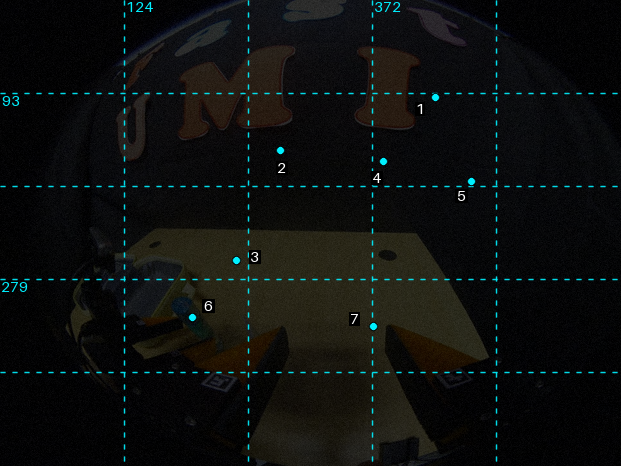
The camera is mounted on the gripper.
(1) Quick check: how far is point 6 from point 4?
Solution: about 56.4 cm
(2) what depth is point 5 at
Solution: about 46.6 cm
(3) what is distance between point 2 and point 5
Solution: about 55.6 cm
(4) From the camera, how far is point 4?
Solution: about 49.3 cm
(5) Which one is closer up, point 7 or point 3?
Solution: point 7
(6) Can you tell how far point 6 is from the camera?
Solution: about 24.9 cm
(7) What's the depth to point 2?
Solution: about 50.4 cm
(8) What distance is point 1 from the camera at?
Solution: about 35.0 cm
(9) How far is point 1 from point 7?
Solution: about 62.9 cm
